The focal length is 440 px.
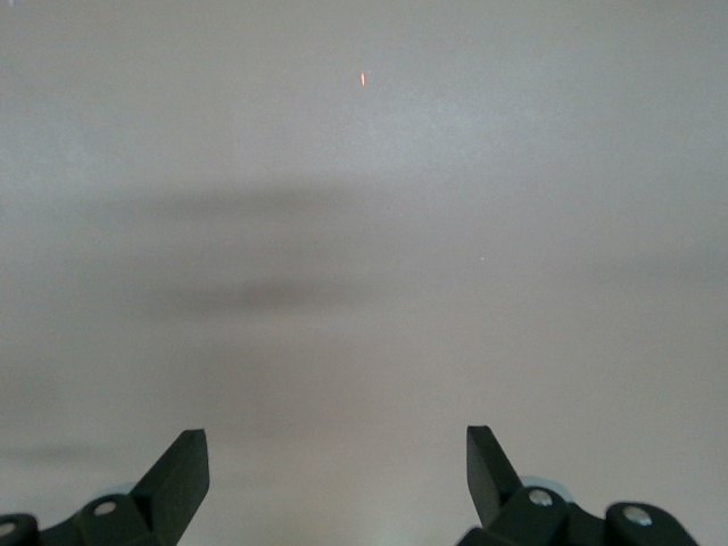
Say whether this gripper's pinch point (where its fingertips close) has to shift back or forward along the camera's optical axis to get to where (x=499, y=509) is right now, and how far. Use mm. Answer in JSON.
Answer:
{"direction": "back", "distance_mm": 51}

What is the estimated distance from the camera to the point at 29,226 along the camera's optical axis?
1.555ft

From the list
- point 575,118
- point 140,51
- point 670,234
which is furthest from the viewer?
point 670,234

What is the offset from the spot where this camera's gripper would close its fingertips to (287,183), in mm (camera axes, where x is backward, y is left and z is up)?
(-308, 75, 157)

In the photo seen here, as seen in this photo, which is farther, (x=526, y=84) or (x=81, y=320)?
(x=81, y=320)

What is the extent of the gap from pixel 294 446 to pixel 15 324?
13.87 inches

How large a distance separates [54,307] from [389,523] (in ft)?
1.610

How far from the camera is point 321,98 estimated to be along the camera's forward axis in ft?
1.485

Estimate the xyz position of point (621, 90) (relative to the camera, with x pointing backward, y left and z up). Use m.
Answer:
(-0.459, -0.268, 0.194)

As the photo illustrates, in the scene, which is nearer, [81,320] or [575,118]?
[575,118]

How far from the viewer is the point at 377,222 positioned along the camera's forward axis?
48.5 cm

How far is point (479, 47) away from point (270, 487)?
56.9 cm

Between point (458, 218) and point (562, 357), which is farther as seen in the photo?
point (562, 357)

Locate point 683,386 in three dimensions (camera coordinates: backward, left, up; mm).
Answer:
(-544, -394, -139)

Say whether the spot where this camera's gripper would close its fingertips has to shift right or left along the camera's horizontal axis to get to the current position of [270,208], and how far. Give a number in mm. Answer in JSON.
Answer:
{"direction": "left", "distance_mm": 94}

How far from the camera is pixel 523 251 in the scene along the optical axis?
19.58 inches

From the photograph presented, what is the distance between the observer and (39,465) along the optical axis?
542 mm

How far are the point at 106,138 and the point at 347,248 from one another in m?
0.277

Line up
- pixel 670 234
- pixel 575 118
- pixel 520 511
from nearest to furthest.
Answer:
pixel 520 511
pixel 575 118
pixel 670 234

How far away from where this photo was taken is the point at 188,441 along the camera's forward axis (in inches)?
5.43

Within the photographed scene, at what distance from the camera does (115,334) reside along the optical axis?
1.659 ft

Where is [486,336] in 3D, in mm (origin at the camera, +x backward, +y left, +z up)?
(-520, -141, -73)

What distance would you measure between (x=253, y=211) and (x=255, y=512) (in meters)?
0.389

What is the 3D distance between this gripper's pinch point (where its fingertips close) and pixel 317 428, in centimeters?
40.3

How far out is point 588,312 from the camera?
51.7cm

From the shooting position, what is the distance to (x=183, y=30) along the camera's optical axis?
43.3cm

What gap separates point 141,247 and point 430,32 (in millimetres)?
381
